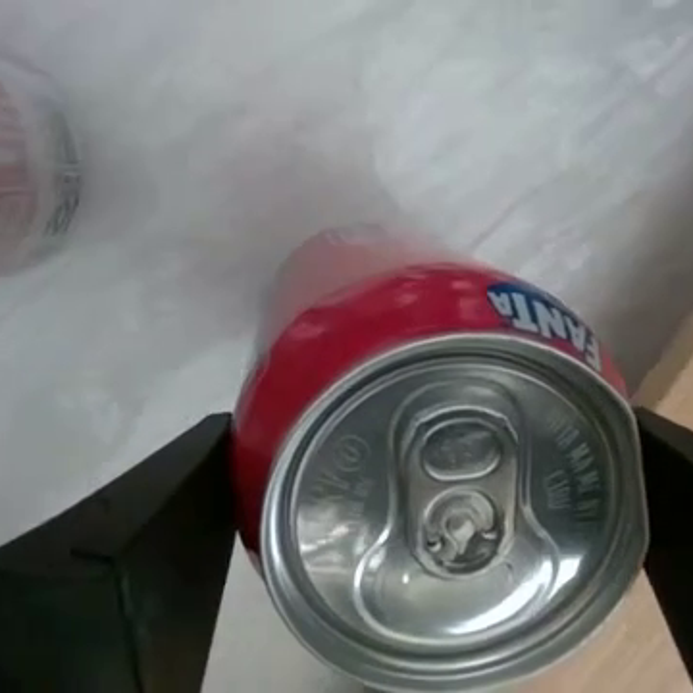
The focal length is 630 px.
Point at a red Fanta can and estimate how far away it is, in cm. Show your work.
Pixel: (437, 459)
Opposite edges: (233, 476), (635, 435)
Size in pixels = sqrt((635 - 233)^2 + (476 - 435)^2) = 404 px
Actual size ≈ 5.8 cm
Distance = focal length * actual size / size in pixels = 630 * 5.8 / 404 = 9.0 cm
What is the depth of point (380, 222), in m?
0.199
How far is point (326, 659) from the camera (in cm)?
9.2
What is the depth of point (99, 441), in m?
0.200
